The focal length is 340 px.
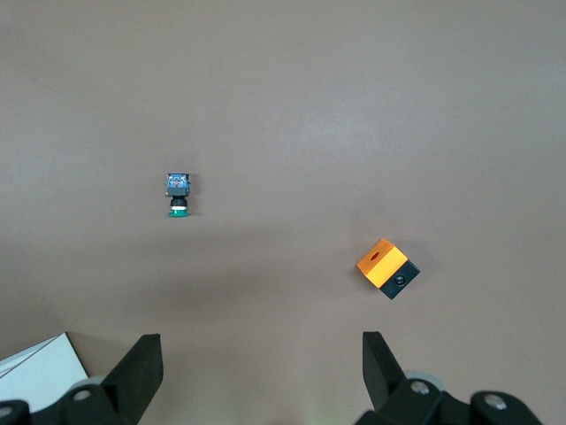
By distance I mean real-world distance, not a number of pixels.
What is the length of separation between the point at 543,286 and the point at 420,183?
321 millimetres

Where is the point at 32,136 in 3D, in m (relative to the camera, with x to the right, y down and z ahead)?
(-0.465, -0.142, 0.623)

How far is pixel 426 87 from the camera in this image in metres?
0.61

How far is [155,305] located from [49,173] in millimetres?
316

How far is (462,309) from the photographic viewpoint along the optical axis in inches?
26.26

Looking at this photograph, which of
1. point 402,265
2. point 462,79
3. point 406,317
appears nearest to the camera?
point 402,265

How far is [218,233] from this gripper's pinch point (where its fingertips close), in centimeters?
49.7

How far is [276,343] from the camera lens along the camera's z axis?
26.58 inches

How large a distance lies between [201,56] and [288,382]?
0.65 meters

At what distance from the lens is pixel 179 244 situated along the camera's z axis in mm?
648

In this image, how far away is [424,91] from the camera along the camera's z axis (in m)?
0.62

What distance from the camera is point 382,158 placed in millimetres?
631

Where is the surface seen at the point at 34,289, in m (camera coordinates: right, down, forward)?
(-0.486, 0.147, 0.656)

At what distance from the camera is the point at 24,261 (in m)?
0.65

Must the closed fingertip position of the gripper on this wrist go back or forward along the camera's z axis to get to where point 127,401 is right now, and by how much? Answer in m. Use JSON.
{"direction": "back", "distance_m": 0.045}

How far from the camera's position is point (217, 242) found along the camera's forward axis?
0.65 meters

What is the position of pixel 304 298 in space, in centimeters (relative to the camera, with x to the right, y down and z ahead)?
(3.8, 16.4, 66.4)

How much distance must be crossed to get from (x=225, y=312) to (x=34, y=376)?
0.33 m

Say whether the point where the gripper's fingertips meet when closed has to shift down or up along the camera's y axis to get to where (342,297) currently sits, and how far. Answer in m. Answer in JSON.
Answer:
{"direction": "down", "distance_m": 0.103}

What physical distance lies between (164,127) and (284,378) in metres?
0.54

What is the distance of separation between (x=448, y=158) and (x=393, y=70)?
0.620 ft

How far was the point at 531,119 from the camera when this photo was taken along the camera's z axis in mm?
622

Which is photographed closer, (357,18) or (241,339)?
(357,18)

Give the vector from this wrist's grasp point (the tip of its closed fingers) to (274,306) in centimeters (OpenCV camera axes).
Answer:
(-1.0, 12.1, 50.2)

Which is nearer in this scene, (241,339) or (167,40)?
(167,40)

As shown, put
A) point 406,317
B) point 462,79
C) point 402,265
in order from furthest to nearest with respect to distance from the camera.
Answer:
point 406,317 → point 462,79 → point 402,265
